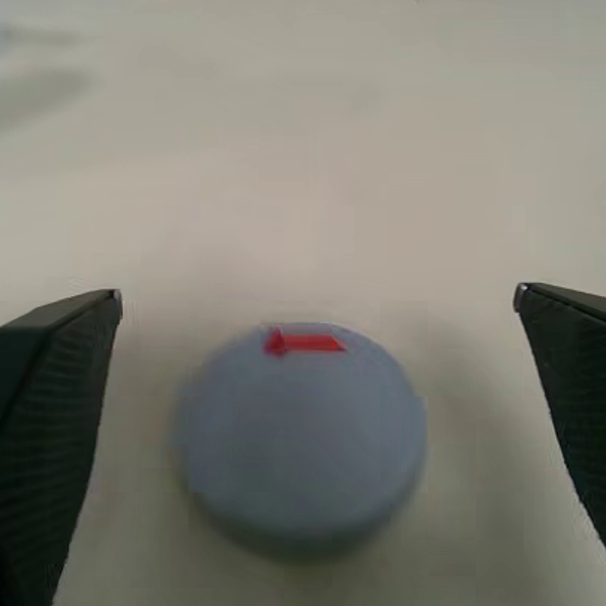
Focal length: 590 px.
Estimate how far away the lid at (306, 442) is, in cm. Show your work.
Real span ≈ 4.7 cm
Opposite edges: (214, 350), (387, 523)
Span in pixels = √((387 - 214)² + (523 - 350)²) = 245 px
Depth = focal length × real span / span in pixels = 590 × 4.7 / 245 = 11.3 cm
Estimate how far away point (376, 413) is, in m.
0.111
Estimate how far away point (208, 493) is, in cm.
10.2
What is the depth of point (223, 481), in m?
0.103
